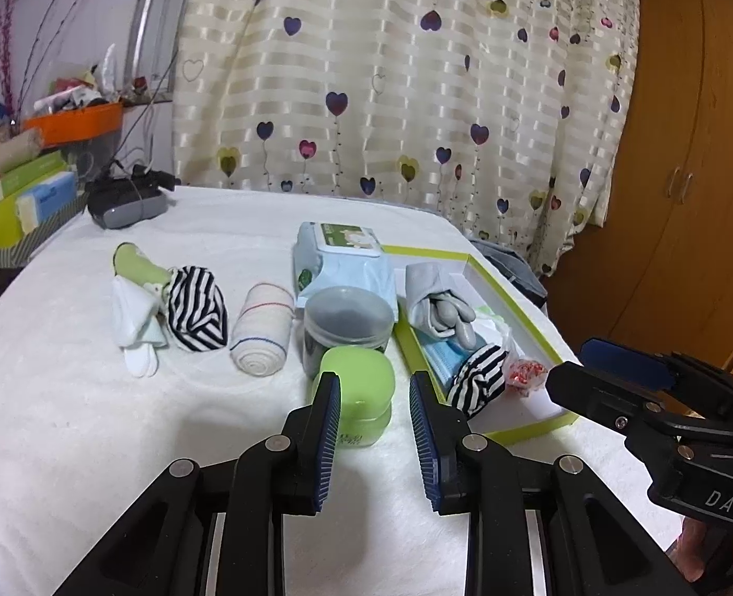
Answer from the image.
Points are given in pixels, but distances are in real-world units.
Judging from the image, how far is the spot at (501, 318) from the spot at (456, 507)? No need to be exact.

My estimate is 305 mm.

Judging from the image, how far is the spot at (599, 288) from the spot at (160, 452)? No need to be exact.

My estimate is 1178 mm.

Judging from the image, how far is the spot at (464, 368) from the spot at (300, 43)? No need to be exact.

My estimate is 764 mm.

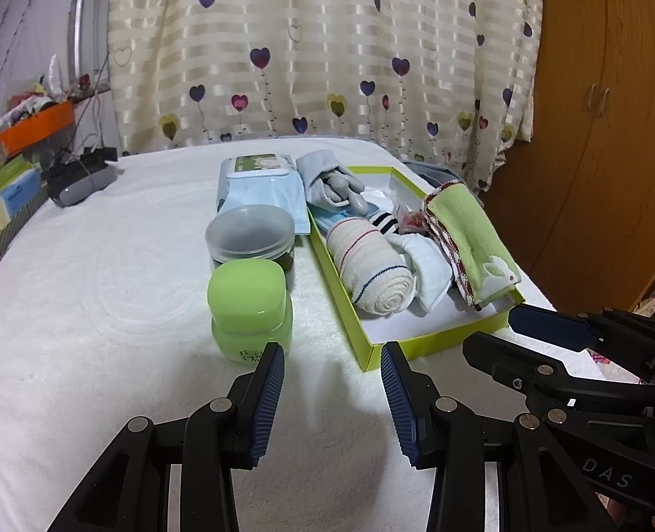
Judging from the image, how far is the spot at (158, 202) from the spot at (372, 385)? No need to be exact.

My estimate is 370 mm.

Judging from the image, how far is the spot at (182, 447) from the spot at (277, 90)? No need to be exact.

My estimate is 809 mm.

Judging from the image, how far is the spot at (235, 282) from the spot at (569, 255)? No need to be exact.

My estimate is 1014 mm.

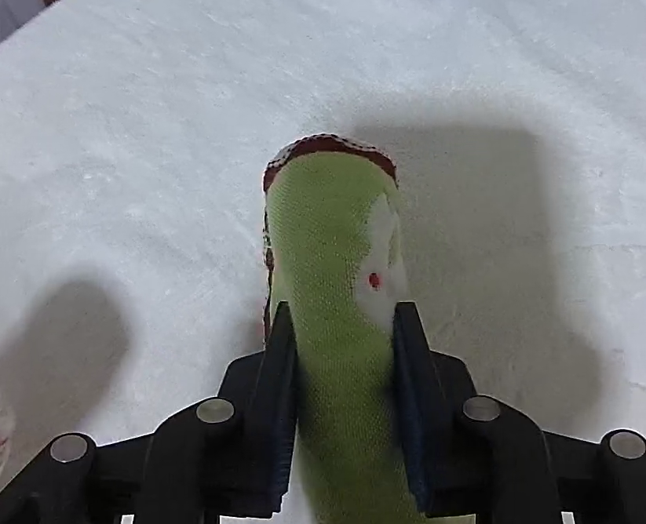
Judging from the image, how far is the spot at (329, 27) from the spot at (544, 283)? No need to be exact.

My estimate is 155 mm.

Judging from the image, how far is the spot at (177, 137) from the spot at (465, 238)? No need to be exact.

My estimate is 122 mm.

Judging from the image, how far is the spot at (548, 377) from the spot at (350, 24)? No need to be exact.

My estimate is 183 mm.

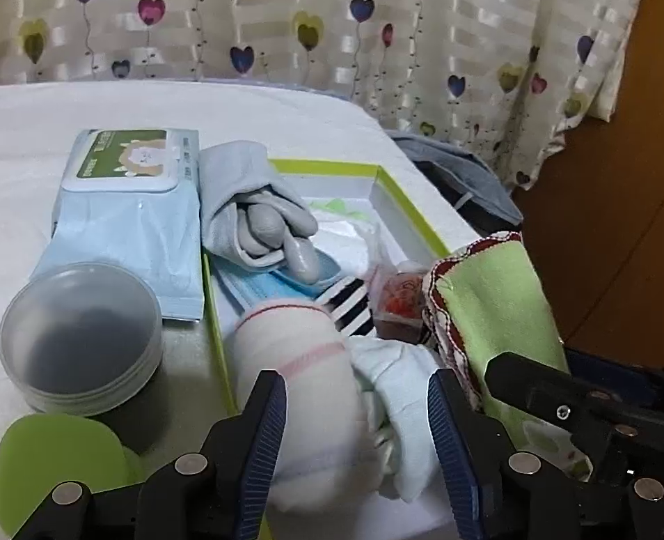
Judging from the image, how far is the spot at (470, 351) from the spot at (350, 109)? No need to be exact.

My estimate is 441 mm.

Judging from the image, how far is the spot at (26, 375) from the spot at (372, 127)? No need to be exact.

My estimate is 470 mm.

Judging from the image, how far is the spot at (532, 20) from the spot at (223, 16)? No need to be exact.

My estimate is 646 mm.

